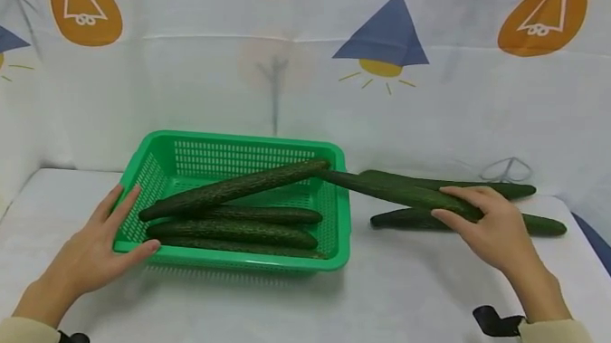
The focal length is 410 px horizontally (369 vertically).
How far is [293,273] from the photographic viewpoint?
645mm

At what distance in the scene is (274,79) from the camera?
2.094ft

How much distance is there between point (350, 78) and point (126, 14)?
33.5cm

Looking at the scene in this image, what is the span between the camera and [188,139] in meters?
0.72

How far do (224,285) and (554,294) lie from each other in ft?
1.37

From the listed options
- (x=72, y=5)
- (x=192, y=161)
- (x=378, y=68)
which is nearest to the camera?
(x=72, y=5)

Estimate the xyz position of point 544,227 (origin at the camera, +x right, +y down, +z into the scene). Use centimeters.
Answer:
(39.6, 10.3, 73.9)

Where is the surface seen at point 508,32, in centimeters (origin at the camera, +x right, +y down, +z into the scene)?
(27.5, -21.2, 58.4)

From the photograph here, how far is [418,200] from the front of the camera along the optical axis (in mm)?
599

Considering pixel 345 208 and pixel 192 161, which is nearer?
pixel 345 208

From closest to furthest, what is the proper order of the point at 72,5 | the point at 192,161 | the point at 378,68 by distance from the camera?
the point at 72,5
the point at 378,68
the point at 192,161

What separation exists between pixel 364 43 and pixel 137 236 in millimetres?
469

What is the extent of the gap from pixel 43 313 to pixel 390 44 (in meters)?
0.57

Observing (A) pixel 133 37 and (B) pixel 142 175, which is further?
(B) pixel 142 175

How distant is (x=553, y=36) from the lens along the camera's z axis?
59.2 centimetres

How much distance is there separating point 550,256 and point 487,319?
236 mm

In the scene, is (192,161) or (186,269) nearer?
(186,269)

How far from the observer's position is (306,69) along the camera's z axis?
62.7 centimetres

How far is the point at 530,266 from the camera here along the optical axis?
51.1cm

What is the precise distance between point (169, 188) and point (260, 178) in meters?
0.19

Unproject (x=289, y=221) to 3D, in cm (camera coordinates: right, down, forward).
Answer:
(-2.8, 9.1, 68.5)

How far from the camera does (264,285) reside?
630mm

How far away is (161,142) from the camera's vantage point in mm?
711
